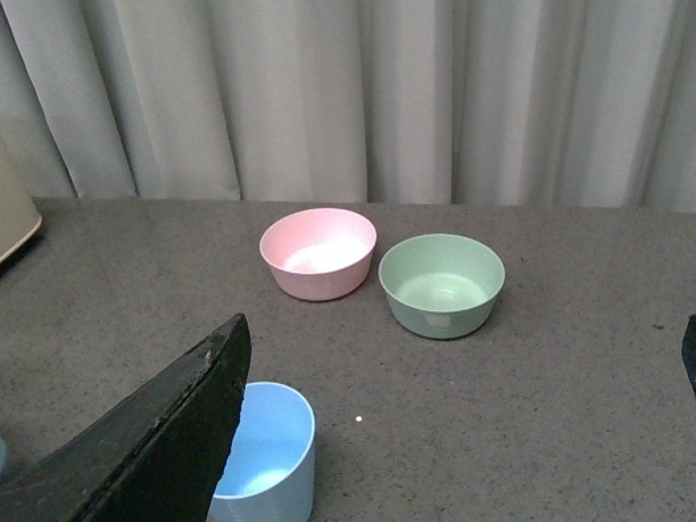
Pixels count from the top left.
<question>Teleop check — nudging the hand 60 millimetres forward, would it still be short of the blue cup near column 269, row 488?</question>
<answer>yes</answer>
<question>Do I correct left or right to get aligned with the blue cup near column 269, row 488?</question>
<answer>Left, judging by the image.</answer>
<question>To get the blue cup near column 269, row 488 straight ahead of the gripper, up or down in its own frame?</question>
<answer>Shift down.</answer>
